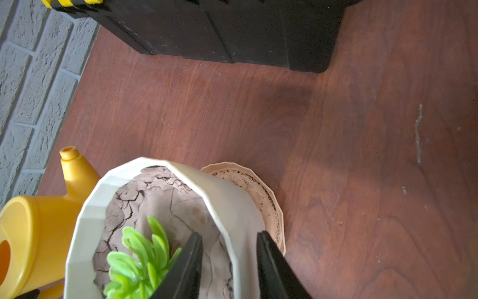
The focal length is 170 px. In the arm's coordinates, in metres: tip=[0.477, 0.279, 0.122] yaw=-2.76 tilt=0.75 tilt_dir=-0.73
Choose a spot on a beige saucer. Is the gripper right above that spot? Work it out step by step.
Beige saucer: at (269, 197)
Going straight down, the gripper lands at: (266, 212)
Error right in the image ≈ 0.003 m
Error up in the image ≈ 0.016 m
Image right, in the arm's axes = (cos(yaw), sin(yaw)) = (cos(-2.76), sin(-2.76)) = (-0.928, -0.372)
Image up, in the arm's axes = (-sin(yaw), cos(yaw)) = (0.372, -0.928)
Move = error right · image right + error up · image up = 0.003 · (-0.928, -0.372) + 0.016 · (0.372, -0.928) = (0.003, -0.016) m
Target = tip + move = (0.477, 0.279) + (0.003, -0.016) = (0.480, 0.263) m
Length of the move = √(0.003² + (-0.016)²) = 0.016 m
Lined up (within 0.02 m)? 0.016 < 0.02, so yes
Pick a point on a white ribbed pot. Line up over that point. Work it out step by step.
White ribbed pot: at (85, 220)
Going straight down, the gripper lands at: (266, 212)
Error right in the image ≈ -0.116 m
Error up in the image ≈ 0.004 m
Image right, in the arm's axes = (cos(yaw), sin(yaw)) = (cos(-2.76), sin(-2.76)) = (-0.928, -0.372)
Image up, in the arm's axes = (-sin(yaw), cos(yaw)) = (0.372, -0.928)
Move = error right · image right + error up · image up = -0.116 · (-0.928, -0.372) + 0.004 · (0.372, -0.928) = (0.109, 0.039) m
Target = tip + move = (0.477, 0.279) + (0.109, 0.039) = (0.586, 0.318) m
Length of the move = √(0.109² + 0.039²) = 0.116 m
Already lined up (within 0.02 m)? 0.116 ≥ 0.02, so no
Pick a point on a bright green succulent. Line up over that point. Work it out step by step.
Bright green succulent: at (142, 258)
Going straight down, the gripper lands at: (266, 212)
Error right in the image ≈ -0.053 m
Error up in the image ≈ -0.010 m
Image right, in the arm's axes = (cos(yaw), sin(yaw)) = (cos(-2.76), sin(-2.76)) = (-0.928, -0.372)
Image up, in the arm's axes = (-sin(yaw), cos(yaw)) = (0.372, -0.928)
Move = error right · image right + error up · image up = -0.053 · (-0.928, -0.372) + (-0.010) · (0.372, -0.928) = (0.045, 0.029) m
Target = tip + move = (0.477, 0.279) + (0.045, 0.029) = (0.522, 0.308) m
Length of the move = √(0.045² + 0.029²) = 0.054 m
Already lined up (within 0.02 m)? 0.054 ≥ 0.02, so no
